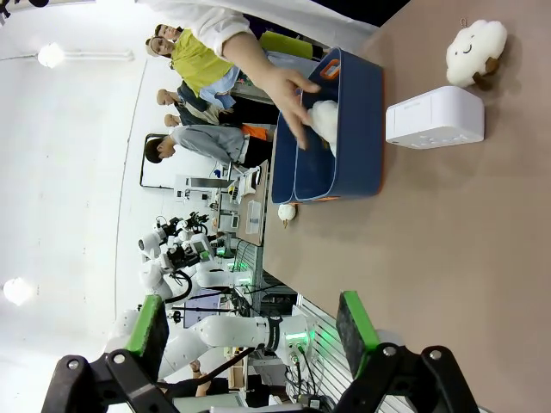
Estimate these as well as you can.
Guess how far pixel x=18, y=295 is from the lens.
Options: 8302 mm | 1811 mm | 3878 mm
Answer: 3878 mm
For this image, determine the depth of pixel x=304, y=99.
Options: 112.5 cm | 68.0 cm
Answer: 68.0 cm
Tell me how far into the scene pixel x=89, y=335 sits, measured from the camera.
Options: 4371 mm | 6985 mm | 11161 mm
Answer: 4371 mm
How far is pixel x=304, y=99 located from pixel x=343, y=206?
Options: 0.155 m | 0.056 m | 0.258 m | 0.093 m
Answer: 0.258 m
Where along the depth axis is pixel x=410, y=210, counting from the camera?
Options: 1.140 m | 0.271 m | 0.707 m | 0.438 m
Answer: 0.438 m
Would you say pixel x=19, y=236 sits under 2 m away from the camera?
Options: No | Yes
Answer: No
